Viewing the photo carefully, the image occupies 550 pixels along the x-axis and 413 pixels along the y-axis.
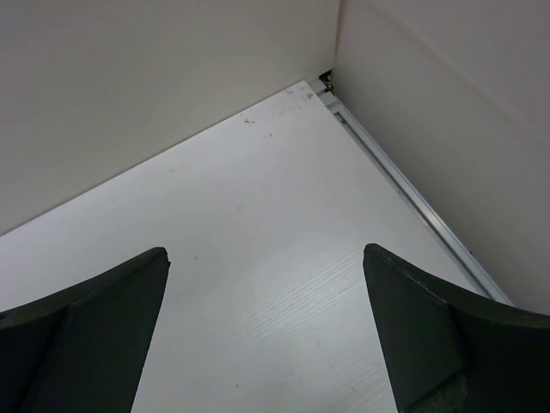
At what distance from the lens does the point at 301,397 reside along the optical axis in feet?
1.170

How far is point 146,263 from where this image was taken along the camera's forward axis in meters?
0.126

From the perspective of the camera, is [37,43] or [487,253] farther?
[487,253]

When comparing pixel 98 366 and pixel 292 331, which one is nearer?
pixel 98 366

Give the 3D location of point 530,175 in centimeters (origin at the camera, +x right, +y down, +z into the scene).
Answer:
(24.2, -3.2, 32.0)

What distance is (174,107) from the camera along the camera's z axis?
17.08 inches

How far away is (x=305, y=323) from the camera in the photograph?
15.18 inches

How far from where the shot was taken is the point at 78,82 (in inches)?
13.49

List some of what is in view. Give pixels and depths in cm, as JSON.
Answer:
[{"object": "matching rail", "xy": [404, 185], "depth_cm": 45.7}]

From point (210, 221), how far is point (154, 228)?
0.075 meters

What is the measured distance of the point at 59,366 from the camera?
0.076 m

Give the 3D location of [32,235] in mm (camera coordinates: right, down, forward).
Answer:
(-330, 36, 454)

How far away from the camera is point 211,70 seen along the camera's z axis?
0.419 meters

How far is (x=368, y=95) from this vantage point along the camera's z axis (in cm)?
50.2

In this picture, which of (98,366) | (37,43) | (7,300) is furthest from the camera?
(7,300)

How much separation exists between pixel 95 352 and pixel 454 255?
423 millimetres

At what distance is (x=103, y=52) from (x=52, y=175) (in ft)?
0.590

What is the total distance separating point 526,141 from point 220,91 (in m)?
0.350
